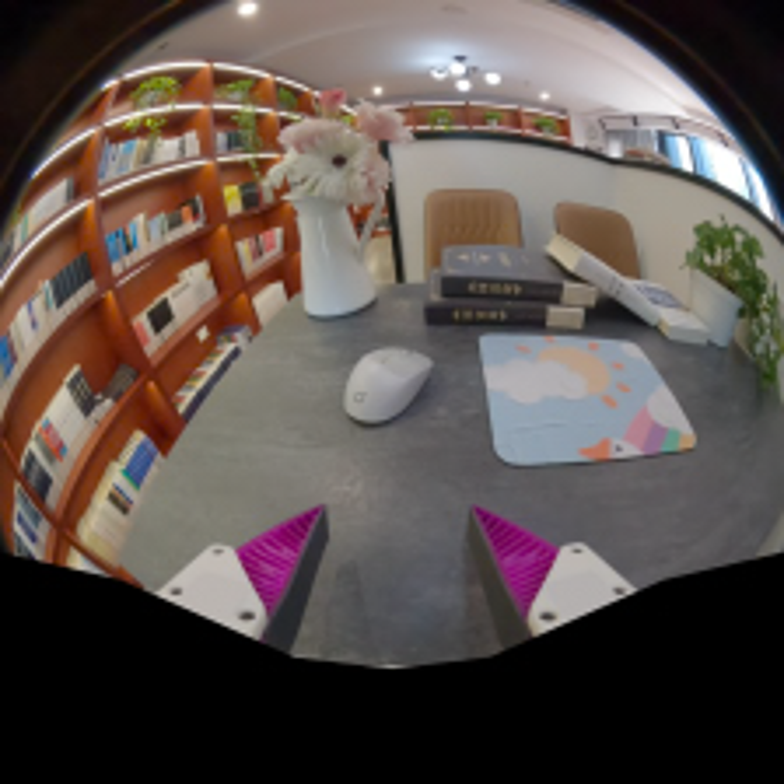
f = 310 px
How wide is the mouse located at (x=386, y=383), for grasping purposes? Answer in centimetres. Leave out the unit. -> 6.1
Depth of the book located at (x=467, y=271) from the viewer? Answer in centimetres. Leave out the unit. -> 40.1
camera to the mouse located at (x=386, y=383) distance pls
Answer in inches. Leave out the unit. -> 11.3
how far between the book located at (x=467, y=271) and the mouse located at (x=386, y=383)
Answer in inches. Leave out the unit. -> 8.9
